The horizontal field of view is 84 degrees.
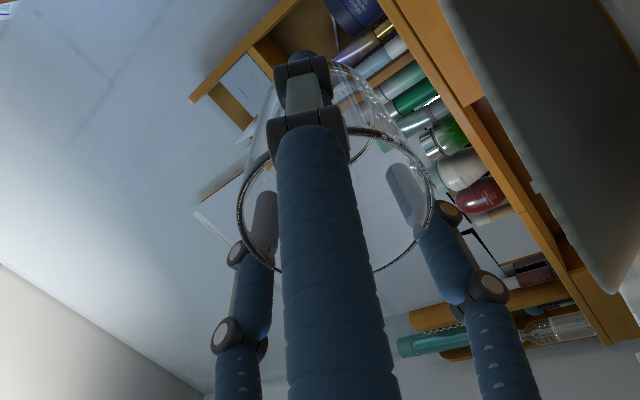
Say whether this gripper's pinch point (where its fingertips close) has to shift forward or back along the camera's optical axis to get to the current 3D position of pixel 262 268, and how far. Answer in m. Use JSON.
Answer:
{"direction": "back", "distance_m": 0.020}

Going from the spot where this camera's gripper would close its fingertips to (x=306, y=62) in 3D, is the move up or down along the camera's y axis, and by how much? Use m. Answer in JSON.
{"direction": "up", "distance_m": 0.027}

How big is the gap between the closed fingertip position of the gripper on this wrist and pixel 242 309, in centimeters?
7.7

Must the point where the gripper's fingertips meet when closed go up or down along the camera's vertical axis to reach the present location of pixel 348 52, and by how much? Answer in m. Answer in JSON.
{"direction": "up", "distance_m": 0.192}

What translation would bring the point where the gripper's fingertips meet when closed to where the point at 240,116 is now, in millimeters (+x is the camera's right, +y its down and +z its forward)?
(-160, -147, 527)

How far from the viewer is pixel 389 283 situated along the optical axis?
2.879 ft

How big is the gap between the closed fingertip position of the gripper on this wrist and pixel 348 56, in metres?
0.385

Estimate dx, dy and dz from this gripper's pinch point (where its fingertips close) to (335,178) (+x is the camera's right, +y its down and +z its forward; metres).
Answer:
(0.000, 0.013, -0.107)

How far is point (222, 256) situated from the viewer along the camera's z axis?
3.379 ft

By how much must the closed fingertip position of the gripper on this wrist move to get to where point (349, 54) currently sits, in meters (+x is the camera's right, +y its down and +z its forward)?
(0.039, -0.190, 0.332)

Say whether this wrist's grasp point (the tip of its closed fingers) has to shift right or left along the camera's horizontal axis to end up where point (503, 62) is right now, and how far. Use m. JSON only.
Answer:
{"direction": "right", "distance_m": 0.030}

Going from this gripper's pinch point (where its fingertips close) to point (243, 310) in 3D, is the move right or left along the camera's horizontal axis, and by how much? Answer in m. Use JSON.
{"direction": "left", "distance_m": 0.033}

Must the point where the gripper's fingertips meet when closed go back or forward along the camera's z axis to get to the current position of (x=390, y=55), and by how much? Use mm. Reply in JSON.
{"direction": "forward", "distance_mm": 308}

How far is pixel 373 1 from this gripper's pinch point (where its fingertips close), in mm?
375

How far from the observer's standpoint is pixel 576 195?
6.5cm

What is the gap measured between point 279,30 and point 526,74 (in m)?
0.590

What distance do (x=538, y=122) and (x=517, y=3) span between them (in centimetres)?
2.5

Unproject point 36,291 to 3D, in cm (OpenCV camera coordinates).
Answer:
(-111.8, 36.1, 140.9)

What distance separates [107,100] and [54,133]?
0.217 metres

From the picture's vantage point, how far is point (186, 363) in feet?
5.099
